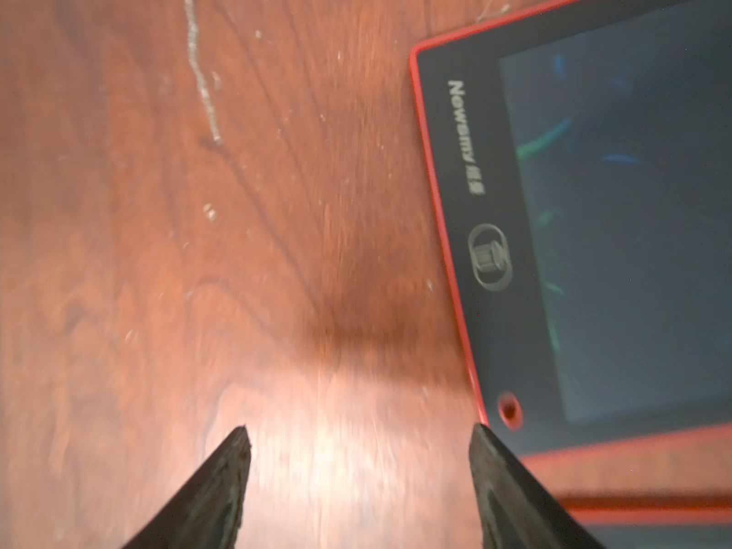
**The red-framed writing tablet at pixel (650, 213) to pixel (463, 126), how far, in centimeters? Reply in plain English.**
Straight-line distance, the red-framed writing tablet at pixel (650, 213) to pixel (463, 126): 6.9 cm.

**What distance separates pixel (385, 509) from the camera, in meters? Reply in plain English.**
Along the camera's viewing axis, pixel (385, 509) is 0.123 m out.

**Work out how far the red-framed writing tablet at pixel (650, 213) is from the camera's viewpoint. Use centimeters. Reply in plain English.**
In camera coordinates, the red-framed writing tablet at pixel (650, 213) has a depth of 10.5 cm.

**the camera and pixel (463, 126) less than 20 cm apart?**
Yep.

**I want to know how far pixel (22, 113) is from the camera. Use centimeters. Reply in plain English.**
From where the picture was taken, pixel (22, 113) is about 12.2 cm away.

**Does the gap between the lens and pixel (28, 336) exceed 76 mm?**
Yep.

